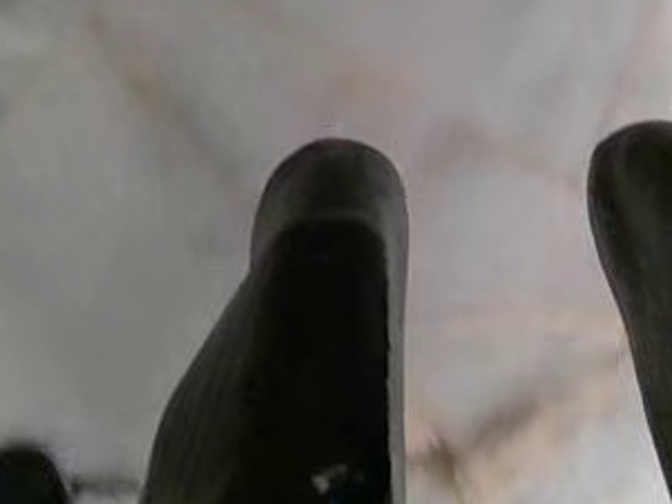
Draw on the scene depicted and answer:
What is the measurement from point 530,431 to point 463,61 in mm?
278

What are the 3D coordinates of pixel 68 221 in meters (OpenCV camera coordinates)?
(-0.203, -0.024, 0.700)

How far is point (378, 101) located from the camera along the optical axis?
67.9 cm

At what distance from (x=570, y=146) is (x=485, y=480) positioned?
250 millimetres

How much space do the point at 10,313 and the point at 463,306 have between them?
33.9 centimetres

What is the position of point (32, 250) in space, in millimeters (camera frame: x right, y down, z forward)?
(-229, -2, 702)

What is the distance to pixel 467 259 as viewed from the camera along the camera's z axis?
663 millimetres

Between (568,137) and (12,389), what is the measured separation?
1.487 feet

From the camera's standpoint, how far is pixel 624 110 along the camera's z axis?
25.83 inches

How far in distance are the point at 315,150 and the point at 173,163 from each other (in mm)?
606

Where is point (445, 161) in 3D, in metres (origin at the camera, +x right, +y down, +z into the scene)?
(0.083, -0.068, 0.670)

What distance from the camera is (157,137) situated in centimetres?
69.6

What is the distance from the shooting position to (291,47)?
2.264 feet

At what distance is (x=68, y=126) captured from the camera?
70.6cm

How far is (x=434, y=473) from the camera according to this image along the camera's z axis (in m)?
0.66

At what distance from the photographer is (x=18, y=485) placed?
674 mm

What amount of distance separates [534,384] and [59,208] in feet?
1.25

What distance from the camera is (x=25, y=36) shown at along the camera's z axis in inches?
28.26
